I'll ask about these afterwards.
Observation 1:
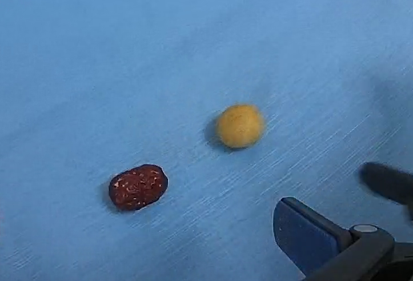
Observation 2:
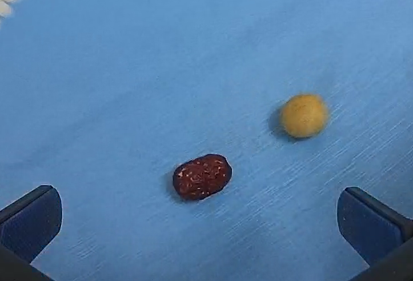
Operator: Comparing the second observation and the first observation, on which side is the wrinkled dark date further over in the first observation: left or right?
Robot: left
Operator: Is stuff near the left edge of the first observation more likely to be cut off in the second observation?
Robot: no
